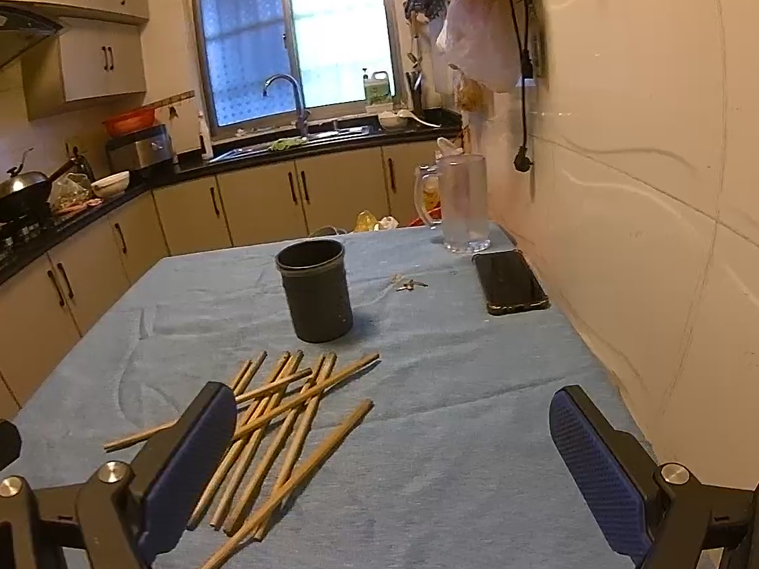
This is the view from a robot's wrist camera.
**Question:** The grey utensil cup length? Answer in centimeters. Number only.
**Answer:** 12.6

**Question:** What does the grey utensil cup measure across? Answer in centimeters. Number only.
**Answer:** 7.1

**Question:** Which is farther away in this picture, the dark phone or the blue cloth?
**Answer:** dark phone

**Question:** What's the depth of the grey utensil cup in this frame? Answer in centimeters. Number only.
**Answer:** 45.9

